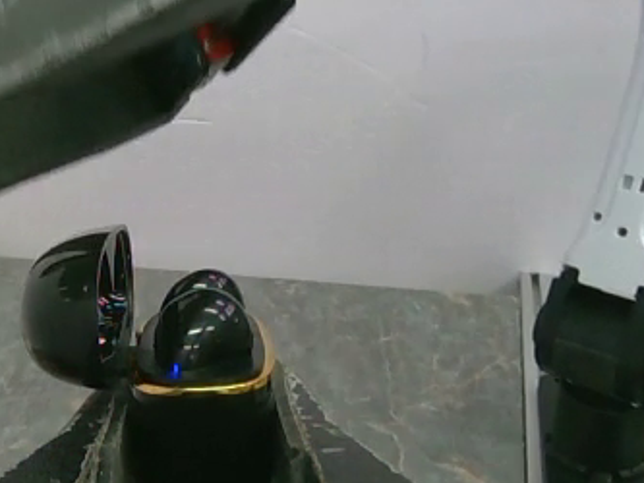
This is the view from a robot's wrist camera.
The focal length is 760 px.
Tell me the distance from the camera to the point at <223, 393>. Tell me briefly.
Depth: 0.110 metres.
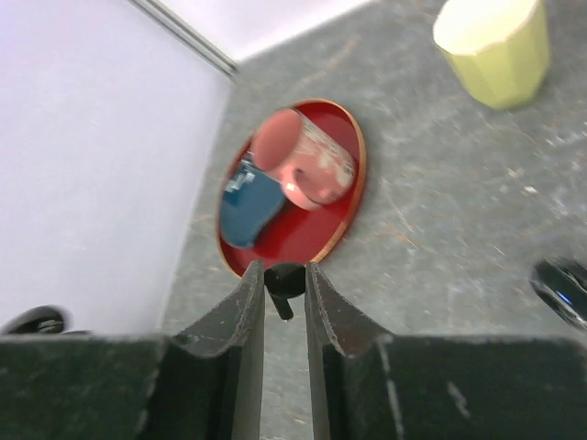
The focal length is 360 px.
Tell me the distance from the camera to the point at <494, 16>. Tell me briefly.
Depth: 0.303 metres.
